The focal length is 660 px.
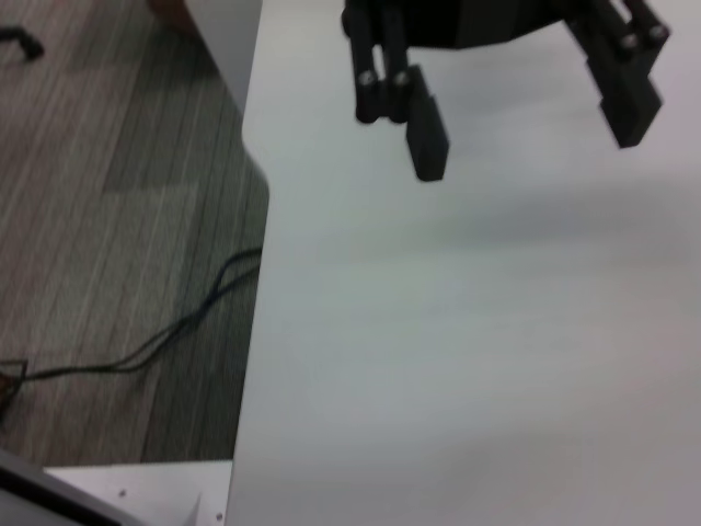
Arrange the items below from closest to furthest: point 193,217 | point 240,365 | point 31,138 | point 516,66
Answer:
point 516,66
point 240,365
point 193,217
point 31,138

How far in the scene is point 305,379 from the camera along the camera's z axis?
1.010ft

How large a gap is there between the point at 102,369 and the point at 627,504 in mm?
1181

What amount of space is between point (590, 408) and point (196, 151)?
1422 mm

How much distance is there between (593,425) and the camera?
0.888ft

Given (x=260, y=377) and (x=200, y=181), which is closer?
(x=260, y=377)

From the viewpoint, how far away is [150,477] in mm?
853

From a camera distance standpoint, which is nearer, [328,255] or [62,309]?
[328,255]

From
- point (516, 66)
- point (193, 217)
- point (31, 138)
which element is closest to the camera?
point (516, 66)

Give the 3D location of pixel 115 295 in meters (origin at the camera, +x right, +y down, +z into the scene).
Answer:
(-0.499, 0.062, 1.375)

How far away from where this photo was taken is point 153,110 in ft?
5.595

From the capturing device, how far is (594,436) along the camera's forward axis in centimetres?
26.8

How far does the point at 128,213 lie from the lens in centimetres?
150.3

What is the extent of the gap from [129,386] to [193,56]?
0.969 meters

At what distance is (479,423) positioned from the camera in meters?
0.280

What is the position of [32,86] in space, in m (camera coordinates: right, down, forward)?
(-0.916, -0.504, 1.886)

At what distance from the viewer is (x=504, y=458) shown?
270 millimetres

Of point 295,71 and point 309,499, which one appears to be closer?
point 309,499

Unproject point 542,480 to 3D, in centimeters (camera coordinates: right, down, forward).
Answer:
(7.2, 8.5, 26.2)

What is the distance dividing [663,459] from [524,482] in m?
0.054

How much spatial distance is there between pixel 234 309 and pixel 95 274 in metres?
0.350

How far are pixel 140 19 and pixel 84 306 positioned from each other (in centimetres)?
100.3

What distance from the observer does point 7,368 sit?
1.323 meters
